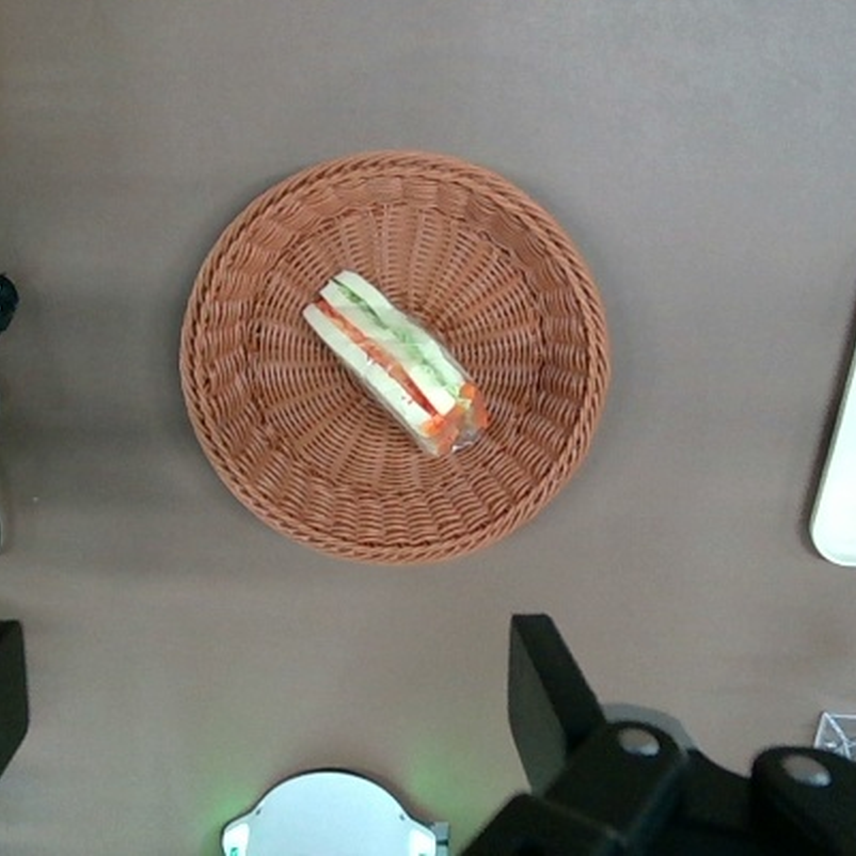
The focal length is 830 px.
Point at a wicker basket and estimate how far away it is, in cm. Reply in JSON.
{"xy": [445, 235], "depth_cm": 58.5}
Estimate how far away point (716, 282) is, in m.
0.606
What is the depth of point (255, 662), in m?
0.696
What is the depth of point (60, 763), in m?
0.725
